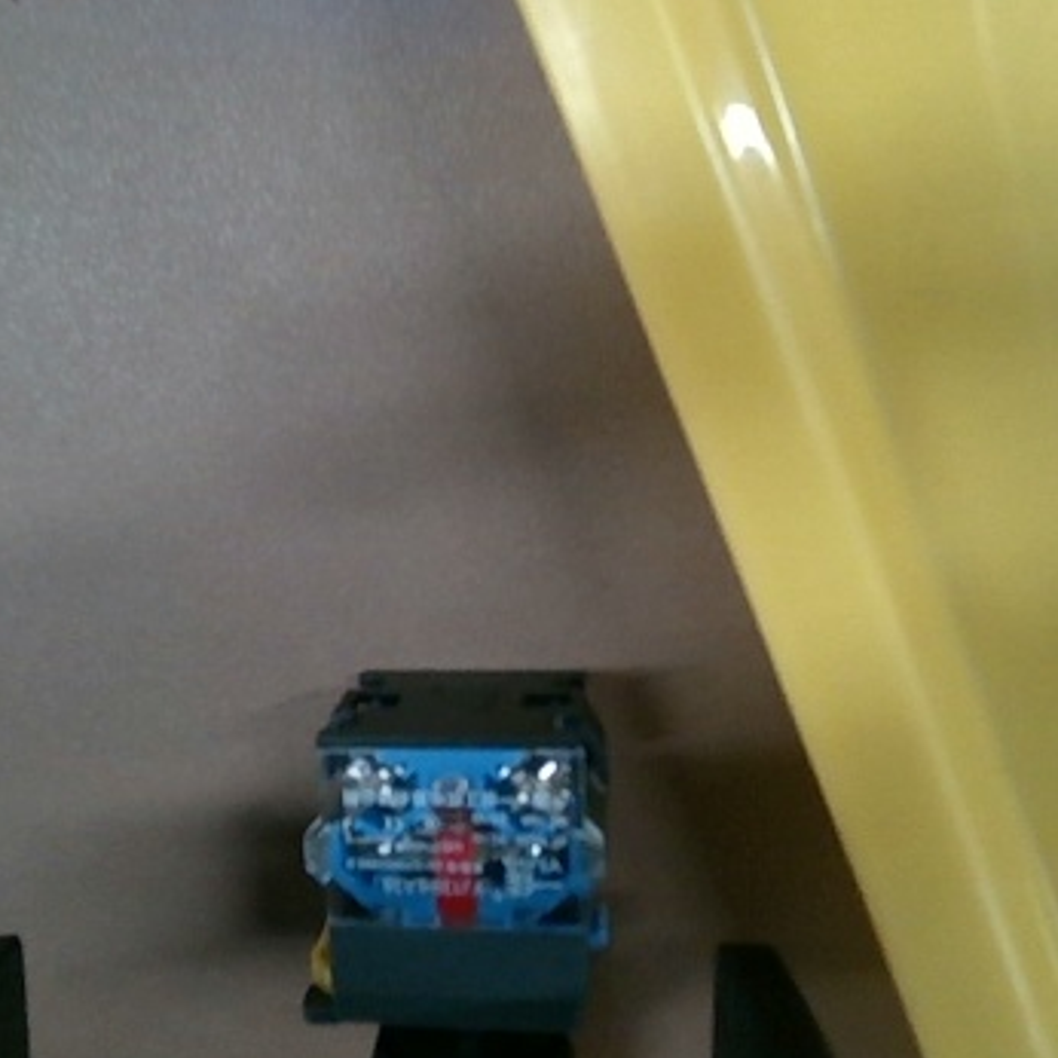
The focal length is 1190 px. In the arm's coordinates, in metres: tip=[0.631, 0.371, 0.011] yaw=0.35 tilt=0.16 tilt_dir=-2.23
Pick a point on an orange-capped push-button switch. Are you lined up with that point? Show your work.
Orange-capped push-button switch: at (454, 1028)
Going straight down, the gripper lands at: (382, 970)
Error right in the picture ≈ 0.011 m
Error up in the picture ≈ -0.002 m
Picture right, in the arm's axes = (cos(yaw), sin(yaw)) = (cos(0.35), sin(0.35)) = (0.939, 0.343)
Picture up, in the arm's axes = (-sin(yaw), cos(yaw)) = (-0.343, 0.939)
Move = error right × picture right + error up × picture up = 0.011 × (0.939, 0.343) + (-0.002) × (-0.343, 0.939) = (0.011, 0.002) m
New position = tip + move = (0.631, 0.371) + (0.011, 0.002) = (0.642, 0.373) m
Distance to move = √(0.011² + 0.002²) = 0.011 m
Lined up (within 0.02 m)? 0.011 < 0.02, so yes
